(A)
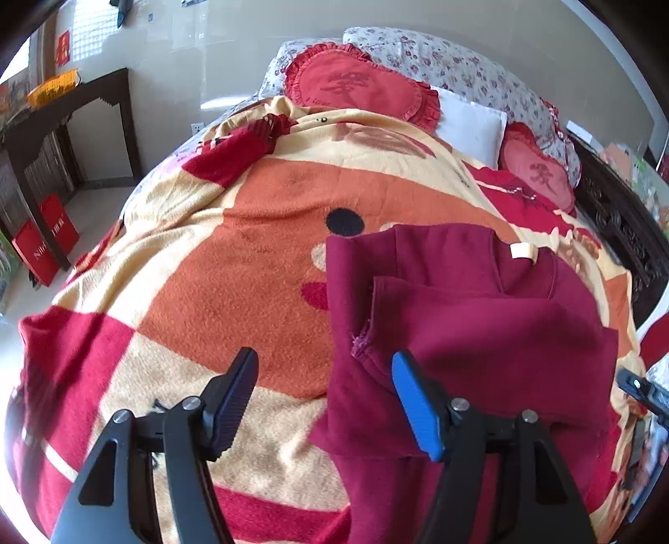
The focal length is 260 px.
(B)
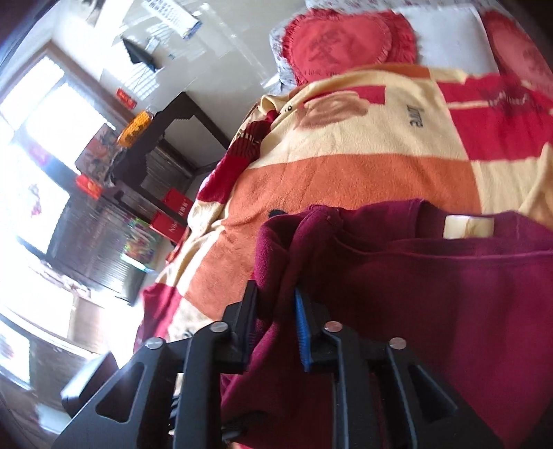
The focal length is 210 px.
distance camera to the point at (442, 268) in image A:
20 cm.
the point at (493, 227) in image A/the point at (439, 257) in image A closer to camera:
The point at (439, 257) in image A.
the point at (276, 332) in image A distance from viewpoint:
18 cm.
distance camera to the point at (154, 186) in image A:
23 cm.
